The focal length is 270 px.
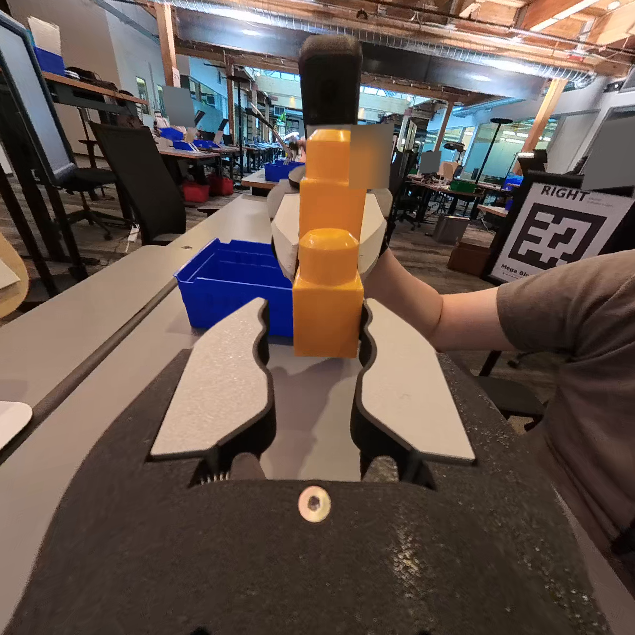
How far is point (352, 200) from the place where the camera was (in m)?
0.123

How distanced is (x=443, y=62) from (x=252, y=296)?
660.5 centimetres

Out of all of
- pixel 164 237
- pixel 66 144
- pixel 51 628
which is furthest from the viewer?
pixel 164 237

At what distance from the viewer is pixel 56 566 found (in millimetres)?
44

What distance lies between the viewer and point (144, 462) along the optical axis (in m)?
0.059

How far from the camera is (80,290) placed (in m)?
0.520

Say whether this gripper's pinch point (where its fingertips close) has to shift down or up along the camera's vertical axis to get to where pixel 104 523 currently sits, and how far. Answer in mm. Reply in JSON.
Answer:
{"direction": "down", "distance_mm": 46}

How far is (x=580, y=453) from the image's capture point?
0.329 m

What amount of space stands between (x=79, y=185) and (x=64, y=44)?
4280 millimetres

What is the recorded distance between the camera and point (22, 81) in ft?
1.938

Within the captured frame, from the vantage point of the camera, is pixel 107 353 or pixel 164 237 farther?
pixel 164 237

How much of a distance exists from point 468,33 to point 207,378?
258.10 inches

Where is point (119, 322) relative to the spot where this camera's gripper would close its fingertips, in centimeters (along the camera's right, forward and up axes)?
(-33.4, 30.7, -1.7)

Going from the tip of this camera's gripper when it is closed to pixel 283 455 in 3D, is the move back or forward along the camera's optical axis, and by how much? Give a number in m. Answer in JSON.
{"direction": "forward", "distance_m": 0.151}

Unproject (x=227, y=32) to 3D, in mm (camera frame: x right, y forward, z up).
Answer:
(-1555, 4615, 4929)

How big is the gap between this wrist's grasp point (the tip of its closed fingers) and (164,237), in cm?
119.6

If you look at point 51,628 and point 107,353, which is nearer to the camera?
point 51,628

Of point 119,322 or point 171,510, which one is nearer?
point 171,510

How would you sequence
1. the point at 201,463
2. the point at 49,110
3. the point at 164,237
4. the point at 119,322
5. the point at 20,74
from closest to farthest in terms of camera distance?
the point at 201,463 → the point at 119,322 → the point at 20,74 → the point at 49,110 → the point at 164,237

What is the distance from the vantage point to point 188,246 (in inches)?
34.41

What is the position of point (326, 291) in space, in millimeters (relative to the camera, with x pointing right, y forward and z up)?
(4, 117, 11)

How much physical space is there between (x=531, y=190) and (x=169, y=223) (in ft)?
4.820

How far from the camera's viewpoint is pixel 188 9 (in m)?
4.492

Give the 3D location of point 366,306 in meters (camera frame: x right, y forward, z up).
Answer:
(0.022, 0.119, 0.005)

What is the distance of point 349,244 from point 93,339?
469mm

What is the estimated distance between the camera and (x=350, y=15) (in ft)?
13.826

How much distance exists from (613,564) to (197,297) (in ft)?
1.953
